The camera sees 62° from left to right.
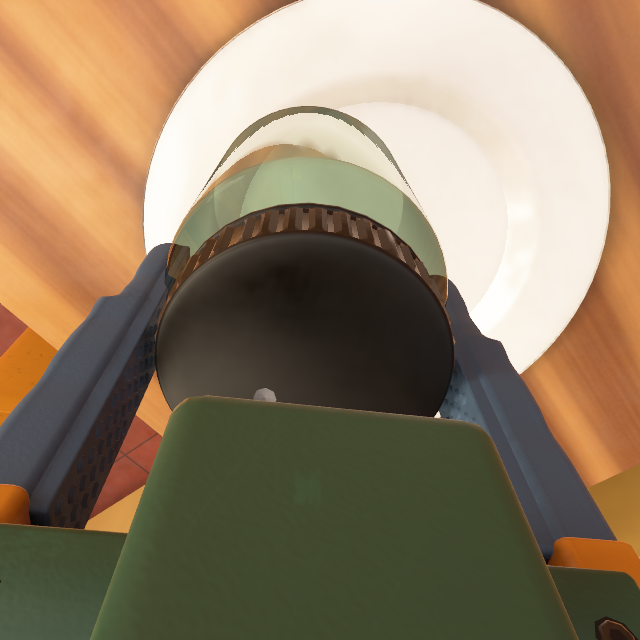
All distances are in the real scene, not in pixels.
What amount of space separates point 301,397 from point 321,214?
0.040 metres

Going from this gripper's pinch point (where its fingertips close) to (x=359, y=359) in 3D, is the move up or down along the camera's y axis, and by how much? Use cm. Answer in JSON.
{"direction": "down", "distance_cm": 2.0}

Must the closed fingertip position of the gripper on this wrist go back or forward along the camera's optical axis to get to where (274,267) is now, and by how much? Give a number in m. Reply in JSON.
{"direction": "back", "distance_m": 0.067}

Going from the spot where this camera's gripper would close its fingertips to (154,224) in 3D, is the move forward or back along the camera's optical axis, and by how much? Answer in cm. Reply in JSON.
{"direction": "forward", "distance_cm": 12.3}

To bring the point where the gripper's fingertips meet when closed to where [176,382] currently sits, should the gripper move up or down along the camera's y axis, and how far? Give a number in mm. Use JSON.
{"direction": "down", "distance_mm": 25}

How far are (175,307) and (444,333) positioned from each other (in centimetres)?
5.5

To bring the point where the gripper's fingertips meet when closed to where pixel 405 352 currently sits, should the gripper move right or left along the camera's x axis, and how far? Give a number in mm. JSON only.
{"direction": "right", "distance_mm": 23}

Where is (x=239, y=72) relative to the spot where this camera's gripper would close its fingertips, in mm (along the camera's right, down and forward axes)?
(-34, -108, 86)

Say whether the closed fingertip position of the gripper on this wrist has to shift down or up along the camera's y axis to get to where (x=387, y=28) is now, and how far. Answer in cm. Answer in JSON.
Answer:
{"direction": "up", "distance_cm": 12.4}

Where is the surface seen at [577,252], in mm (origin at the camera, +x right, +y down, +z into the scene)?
(148, -39, 304)

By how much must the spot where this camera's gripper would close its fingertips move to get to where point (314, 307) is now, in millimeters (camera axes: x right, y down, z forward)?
(4, 9, -63)

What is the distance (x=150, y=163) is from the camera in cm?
27.3

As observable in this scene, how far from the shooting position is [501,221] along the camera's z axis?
0.306 m

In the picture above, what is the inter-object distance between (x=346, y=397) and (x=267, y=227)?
4.2cm

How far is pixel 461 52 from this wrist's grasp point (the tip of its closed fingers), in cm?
16.1

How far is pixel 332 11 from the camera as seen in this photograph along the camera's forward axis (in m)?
0.242

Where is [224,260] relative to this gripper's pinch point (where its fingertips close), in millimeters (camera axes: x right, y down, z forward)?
(-13, 0, -68)

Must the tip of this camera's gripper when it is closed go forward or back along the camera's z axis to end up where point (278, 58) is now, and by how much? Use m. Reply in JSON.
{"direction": "forward", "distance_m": 0.084}

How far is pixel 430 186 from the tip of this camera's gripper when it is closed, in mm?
157

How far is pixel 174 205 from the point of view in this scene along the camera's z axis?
28.7cm
